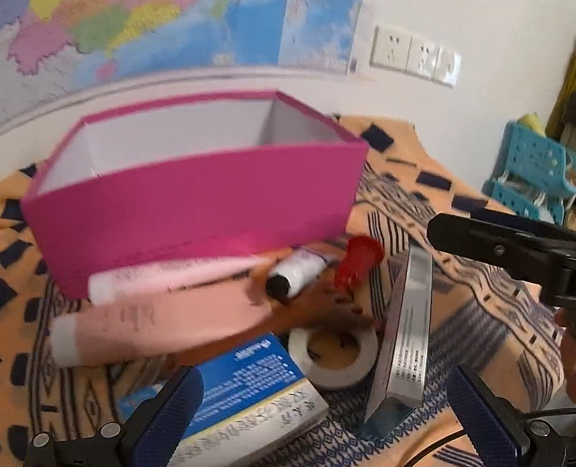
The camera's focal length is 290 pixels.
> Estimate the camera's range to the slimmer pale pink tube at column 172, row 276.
20.6 cm
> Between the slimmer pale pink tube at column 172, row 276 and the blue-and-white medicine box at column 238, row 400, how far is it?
10.8 cm
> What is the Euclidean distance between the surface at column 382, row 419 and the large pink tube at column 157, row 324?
15.0 cm
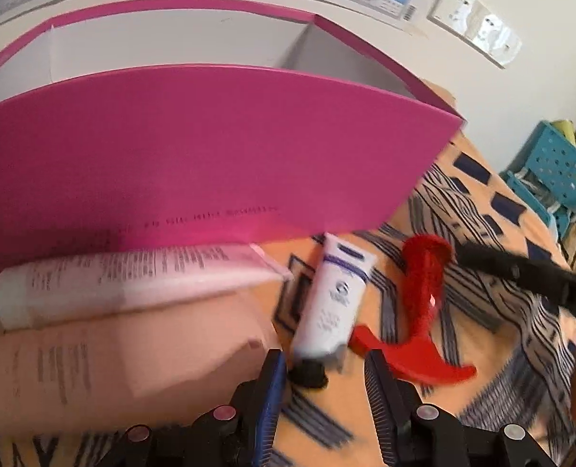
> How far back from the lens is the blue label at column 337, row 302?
13.8 cm
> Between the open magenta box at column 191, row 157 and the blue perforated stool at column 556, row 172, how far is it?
93.1 cm
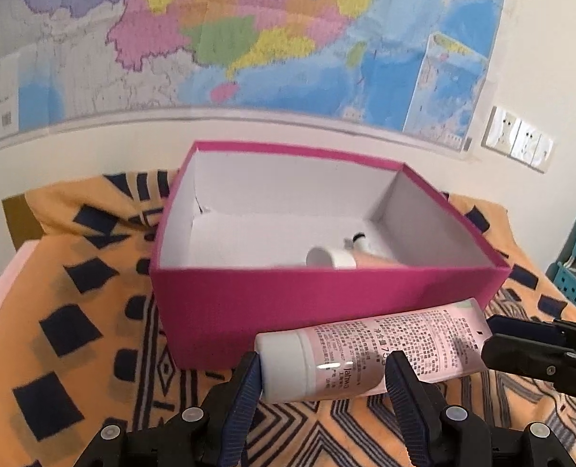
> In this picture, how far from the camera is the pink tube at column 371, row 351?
12.0 cm
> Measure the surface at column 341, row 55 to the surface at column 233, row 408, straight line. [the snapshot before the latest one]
28.1 cm
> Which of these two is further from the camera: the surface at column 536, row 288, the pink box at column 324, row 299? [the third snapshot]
the surface at column 536, row 288
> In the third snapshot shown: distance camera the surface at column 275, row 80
36.4 cm
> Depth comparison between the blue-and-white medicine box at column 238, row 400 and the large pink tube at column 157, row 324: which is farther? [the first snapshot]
the large pink tube
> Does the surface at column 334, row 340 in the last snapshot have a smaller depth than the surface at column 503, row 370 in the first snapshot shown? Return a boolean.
true
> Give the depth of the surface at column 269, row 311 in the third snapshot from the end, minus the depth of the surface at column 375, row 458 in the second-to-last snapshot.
11.0 cm
